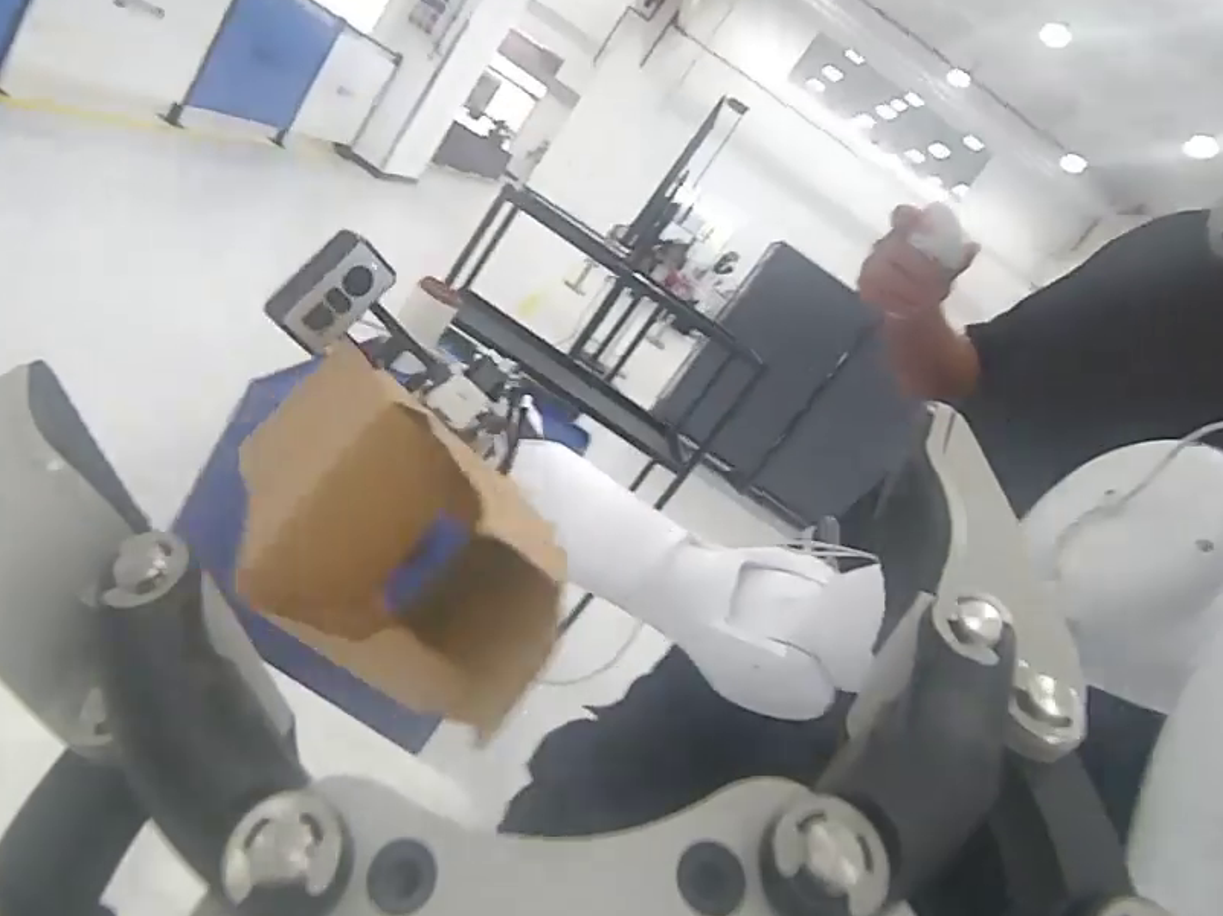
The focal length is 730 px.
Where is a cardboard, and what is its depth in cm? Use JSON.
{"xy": [385, 543], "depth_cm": 23.9}
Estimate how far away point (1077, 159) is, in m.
6.66
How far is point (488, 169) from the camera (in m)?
7.38
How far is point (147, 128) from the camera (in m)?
4.23
